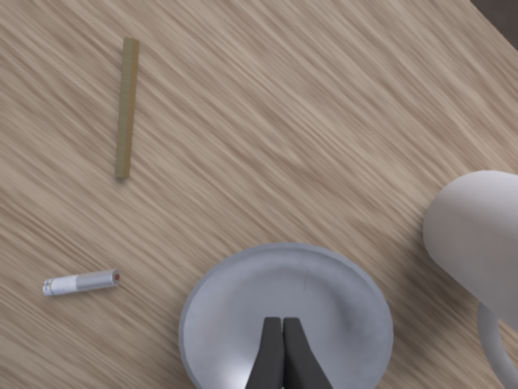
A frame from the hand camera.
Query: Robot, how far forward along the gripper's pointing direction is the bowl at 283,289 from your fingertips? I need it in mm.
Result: 69 millimetres
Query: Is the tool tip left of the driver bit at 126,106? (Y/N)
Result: N
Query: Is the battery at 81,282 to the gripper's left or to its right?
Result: left
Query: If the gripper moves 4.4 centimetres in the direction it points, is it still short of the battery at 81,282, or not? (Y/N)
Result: Y
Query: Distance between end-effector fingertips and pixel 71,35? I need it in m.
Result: 0.185 metres
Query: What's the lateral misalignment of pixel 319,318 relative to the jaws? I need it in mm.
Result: right: 29 millimetres
